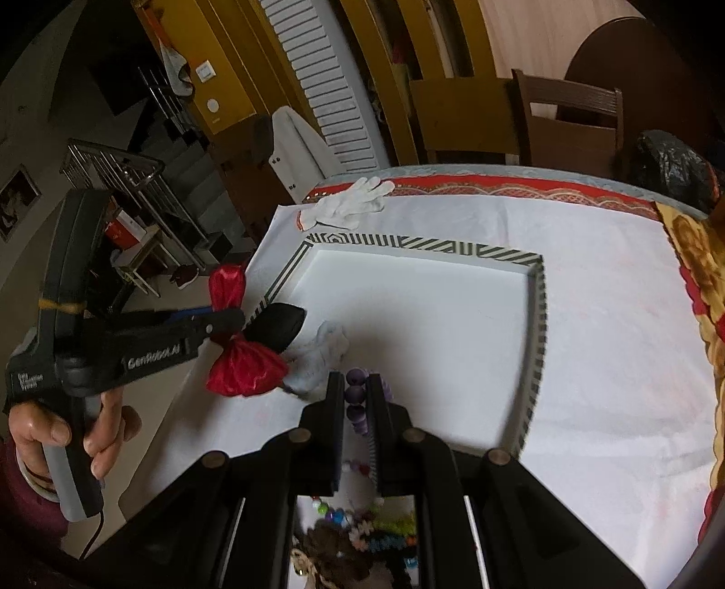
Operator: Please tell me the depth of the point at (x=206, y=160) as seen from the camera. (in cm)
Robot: Its depth is about 240.7 centimeters.
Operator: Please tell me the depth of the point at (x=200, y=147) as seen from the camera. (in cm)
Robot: Its depth is about 252.6 centimeters.
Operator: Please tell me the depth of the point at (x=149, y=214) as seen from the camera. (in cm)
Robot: Its depth is about 201.3 centimeters.
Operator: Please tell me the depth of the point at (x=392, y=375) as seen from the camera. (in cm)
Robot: Its depth is about 27.6 centimeters.
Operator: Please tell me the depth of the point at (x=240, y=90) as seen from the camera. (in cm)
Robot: Its depth is about 75.2 centimeters.
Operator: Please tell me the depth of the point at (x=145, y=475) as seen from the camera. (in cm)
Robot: Its depth is about 28.7 centimeters.
